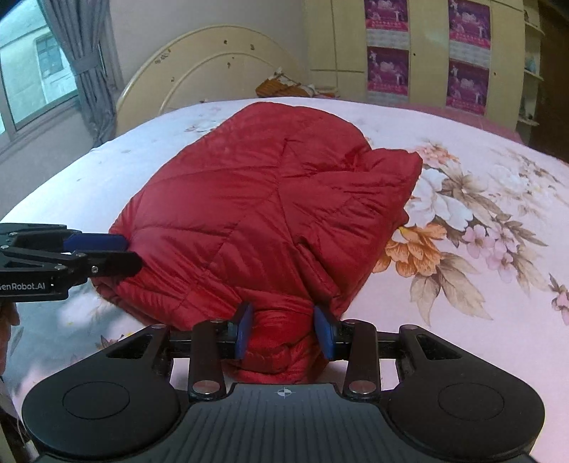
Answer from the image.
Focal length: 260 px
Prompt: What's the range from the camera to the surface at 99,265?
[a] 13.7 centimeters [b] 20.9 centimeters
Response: [a] 13.7 centimeters

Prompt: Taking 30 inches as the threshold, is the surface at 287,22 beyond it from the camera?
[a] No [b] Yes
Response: [b] Yes

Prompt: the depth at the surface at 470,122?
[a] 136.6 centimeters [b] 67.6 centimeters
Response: [a] 136.6 centimeters

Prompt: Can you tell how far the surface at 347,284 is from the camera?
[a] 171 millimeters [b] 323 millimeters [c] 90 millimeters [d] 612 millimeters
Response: [a] 171 millimeters

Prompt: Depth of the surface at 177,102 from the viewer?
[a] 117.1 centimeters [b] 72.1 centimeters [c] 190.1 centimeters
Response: [a] 117.1 centimeters

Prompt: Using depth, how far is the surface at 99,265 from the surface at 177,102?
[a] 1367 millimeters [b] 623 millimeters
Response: [a] 1367 millimeters

